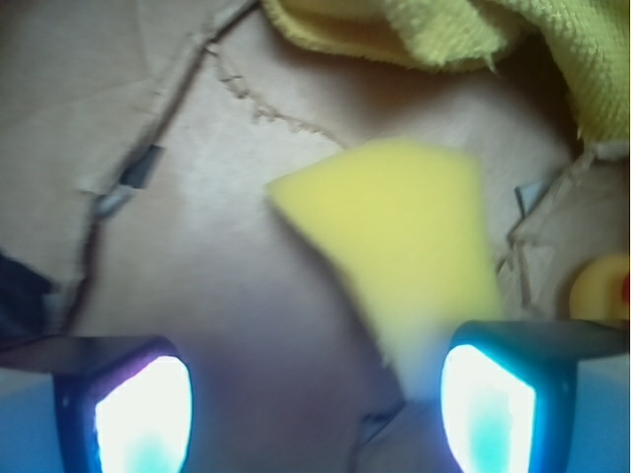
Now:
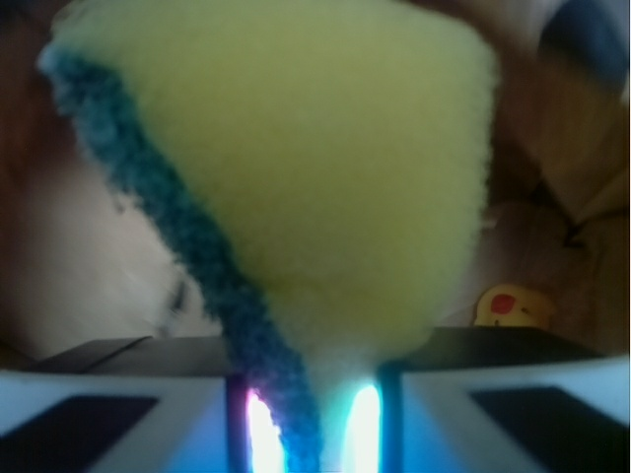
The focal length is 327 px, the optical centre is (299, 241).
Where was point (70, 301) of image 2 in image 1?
out of view
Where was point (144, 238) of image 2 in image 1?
[108, 66]
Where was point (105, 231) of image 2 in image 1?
[57, 47]
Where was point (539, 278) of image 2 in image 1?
out of view
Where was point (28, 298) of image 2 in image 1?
out of view
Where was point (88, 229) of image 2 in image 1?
[36, 42]
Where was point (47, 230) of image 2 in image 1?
out of view
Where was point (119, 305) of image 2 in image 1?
[42, 165]
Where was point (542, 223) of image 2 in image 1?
out of view
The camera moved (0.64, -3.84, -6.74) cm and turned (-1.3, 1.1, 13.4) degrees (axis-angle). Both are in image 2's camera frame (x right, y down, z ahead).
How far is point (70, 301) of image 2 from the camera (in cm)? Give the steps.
Match in image 1: out of view, so can't triangulate
Depth ≈ 15.9 cm
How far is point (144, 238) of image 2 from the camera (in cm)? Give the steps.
Match in image 1: (108, 66)
Lens distortion: too large to triangulate
Depth ≈ 15.8 cm
